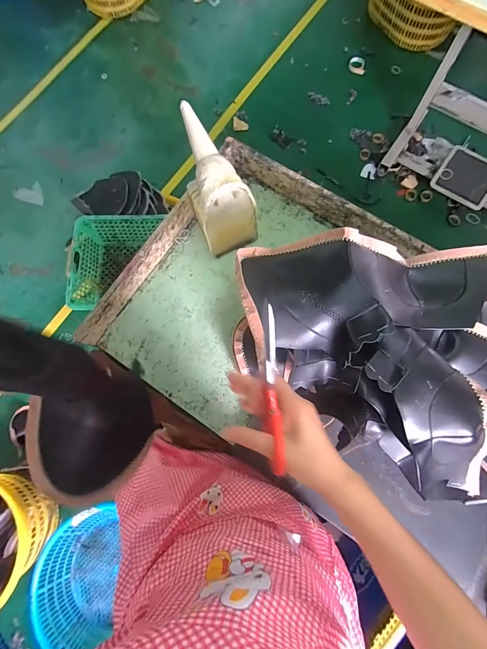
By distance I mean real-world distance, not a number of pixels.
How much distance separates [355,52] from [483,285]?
1944 millimetres

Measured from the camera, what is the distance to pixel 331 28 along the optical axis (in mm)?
1751

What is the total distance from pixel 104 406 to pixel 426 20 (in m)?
2.326

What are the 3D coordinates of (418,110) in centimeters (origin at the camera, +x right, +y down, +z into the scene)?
(80.9, -99.1, 143.9)

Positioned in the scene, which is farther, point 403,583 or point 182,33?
point 182,33

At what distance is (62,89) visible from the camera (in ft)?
5.801

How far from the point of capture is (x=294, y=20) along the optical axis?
1.784m

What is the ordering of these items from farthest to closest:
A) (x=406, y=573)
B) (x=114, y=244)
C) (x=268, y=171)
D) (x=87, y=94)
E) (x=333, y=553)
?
(x=87, y=94) > (x=114, y=244) > (x=268, y=171) > (x=333, y=553) > (x=406, y=573)

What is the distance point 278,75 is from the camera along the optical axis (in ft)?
5.647

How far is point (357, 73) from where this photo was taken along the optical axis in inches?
68.16

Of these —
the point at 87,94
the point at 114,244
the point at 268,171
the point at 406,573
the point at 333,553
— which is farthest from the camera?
the point at 87,94

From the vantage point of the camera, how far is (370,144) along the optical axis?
5.229 ft

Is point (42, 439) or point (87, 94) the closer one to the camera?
point (42, 439)

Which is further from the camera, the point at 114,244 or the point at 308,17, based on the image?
the point at 308,17

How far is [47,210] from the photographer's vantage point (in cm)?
163.8

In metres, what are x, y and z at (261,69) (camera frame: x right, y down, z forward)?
(0.099, -1.432, 1.748)

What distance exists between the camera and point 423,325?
45.1 cm

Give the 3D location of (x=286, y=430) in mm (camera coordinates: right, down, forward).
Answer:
(42, 105, 308)

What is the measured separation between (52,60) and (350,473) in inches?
103.56

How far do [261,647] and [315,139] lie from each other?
187.3 cm

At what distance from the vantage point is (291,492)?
57.7 centimetres

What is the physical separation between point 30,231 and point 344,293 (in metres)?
1.792

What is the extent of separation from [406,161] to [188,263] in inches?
54.85
